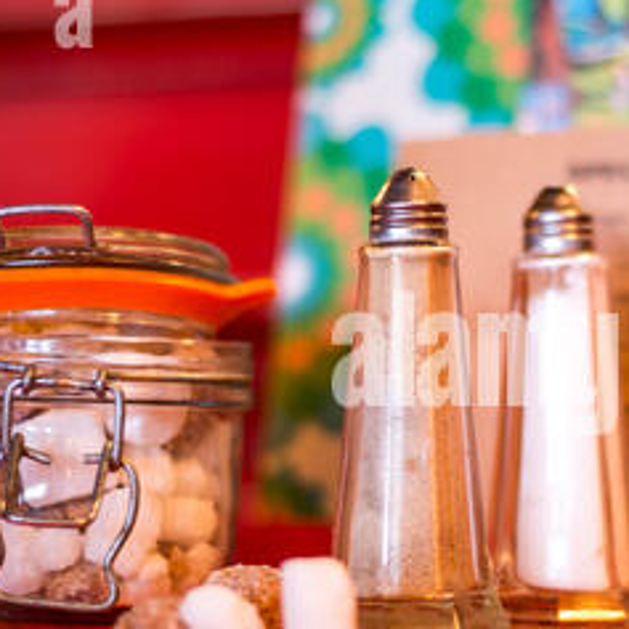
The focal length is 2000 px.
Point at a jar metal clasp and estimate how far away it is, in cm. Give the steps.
Pixel: (43, 457)
Edge pixels: (46, 606), (65, 378)
Apparent size = √((65 − 46)² + (606 − 378)²) = 229 px
Actual size ≈ 5.4 cm
Distance from the camera = focal length × actual size ÷ apparent size = 2000 × 5.4 ÷ 229 = 47.2 cm
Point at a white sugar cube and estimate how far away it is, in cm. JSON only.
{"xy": [317, 609], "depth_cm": 44.9}
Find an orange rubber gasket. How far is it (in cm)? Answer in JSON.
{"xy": [86, 293], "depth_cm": 48.4}
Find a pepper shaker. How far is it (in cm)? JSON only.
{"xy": [410, 433], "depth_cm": 48.4}
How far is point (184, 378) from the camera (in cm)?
49.3
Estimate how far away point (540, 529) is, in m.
0.507
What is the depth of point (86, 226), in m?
0.482
